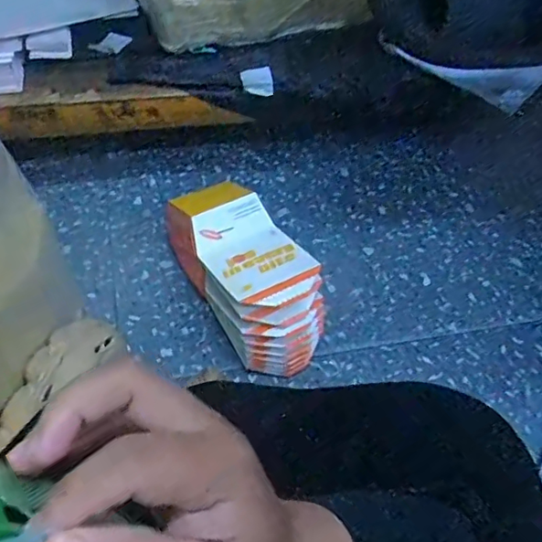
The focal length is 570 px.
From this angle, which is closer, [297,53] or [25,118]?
[25,118]

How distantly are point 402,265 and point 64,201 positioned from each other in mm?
462

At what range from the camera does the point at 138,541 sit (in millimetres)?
174

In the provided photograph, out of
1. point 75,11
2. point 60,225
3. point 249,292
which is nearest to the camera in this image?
point 249,292

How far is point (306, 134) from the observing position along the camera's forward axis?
0.84 m

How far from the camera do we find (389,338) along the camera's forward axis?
2.284ft

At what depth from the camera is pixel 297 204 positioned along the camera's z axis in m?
0.81

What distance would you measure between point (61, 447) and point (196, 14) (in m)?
0.64

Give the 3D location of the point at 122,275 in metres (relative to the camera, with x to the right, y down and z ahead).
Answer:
(-0.190, 0.006, 0.726)

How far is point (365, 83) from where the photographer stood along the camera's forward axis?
0.77 meters

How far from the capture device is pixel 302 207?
804 mm

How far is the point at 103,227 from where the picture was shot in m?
0.76

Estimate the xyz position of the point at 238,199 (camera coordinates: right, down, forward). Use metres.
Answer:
(-0.039, -0.084, 0.674)

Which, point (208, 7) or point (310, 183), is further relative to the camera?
point (310, 183)

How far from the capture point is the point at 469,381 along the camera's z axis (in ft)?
2.20

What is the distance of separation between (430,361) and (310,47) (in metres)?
0.43

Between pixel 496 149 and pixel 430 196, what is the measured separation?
122mm

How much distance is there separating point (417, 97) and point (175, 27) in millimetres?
316

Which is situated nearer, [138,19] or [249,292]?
[249,292]

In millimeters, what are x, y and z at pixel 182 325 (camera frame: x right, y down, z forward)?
(-109, 67, 696)

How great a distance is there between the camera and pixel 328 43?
2.445 feet

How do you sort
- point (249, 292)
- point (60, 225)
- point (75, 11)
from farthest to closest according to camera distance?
point (60, 225)
point (75, 11)
point (249, 292)

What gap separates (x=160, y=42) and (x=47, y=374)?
1.436 ft
